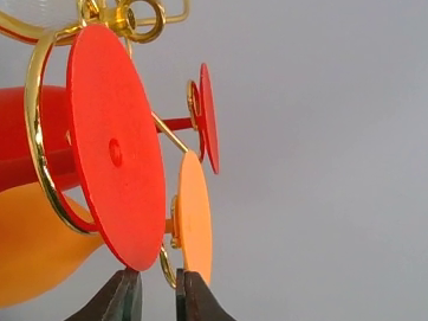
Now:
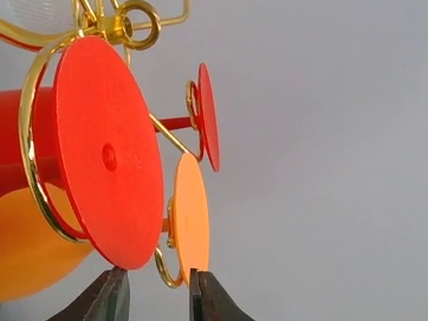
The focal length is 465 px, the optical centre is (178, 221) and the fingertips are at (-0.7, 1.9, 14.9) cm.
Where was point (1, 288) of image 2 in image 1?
out of view
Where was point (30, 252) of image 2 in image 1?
[24, 256]
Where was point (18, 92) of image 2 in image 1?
[12, 89]
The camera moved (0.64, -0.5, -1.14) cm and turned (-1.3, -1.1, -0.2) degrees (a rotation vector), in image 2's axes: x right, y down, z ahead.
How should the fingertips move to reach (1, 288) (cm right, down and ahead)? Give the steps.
In image 1: out of view, so can't triangulate
Estimated depth ≈ 25.8 cm
Right of the camera = (x - centre x) × depth / focal length = (1 - 178) × 25.8 / 465 = -9.8 cm
Down from the camera = (y - centre y) × depth / focal length = (288 - 221) × 25.8 / 465 = 3.7 cm
From the fingertips = (right, down, depth) - fingertips = (-9.8, 3.7, 25.8) - (-0.7, 1.9, 14.9) = (-9.1, 1.8, 10.9) cm
Would the fingertips close on that exact spot? no
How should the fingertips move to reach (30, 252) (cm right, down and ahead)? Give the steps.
In image 1: (24, 256)
Lens distortion: small
Corrected for the turn = (24, 256) rotated by (1.3, 1.1, 0.2) degrees = (34, 245)
Disparity in y = 245 - 252 = -7 px, too small to triangulate
Estimated depth ≈ 24.9 cm
Right of the camera = (x - centre x) × depth / focal length = (30 - 178) × 24.9 / 465 = -7.9 cm
Down from the camera = (y - centre y) × depth / focal length = (252 - 221) × 24.9 / 465 = 1.7 cm
From the fingertips = (right, down, depth) - fingertips = (-7.9, 1.7, 24.9) - (-0.7, 1.9, 14.9) = (-7.2, -0.2, 10.0) cm
Would the fingertips close on that exact spot? no
